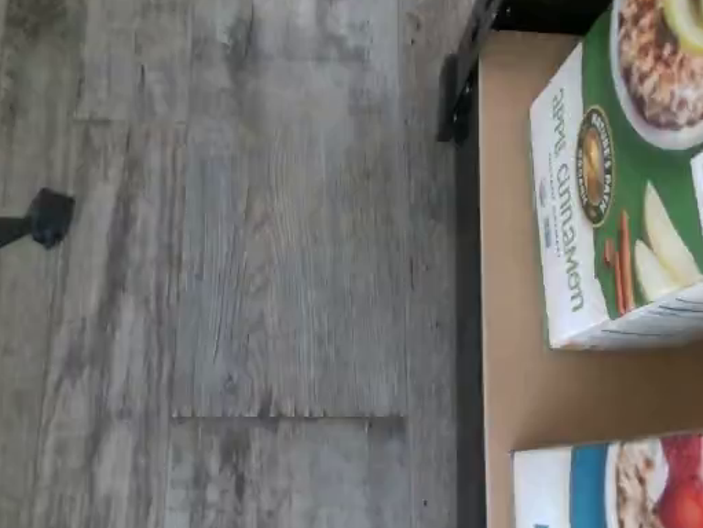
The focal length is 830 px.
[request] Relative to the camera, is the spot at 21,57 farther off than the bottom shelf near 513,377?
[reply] Yes.
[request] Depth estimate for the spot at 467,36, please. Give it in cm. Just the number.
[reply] 45.7
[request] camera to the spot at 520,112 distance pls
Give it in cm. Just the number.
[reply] 43.4
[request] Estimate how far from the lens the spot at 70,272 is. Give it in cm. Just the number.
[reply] 47.8
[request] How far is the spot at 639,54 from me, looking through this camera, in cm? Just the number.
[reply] 30.0
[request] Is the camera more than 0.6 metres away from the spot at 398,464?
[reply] No.
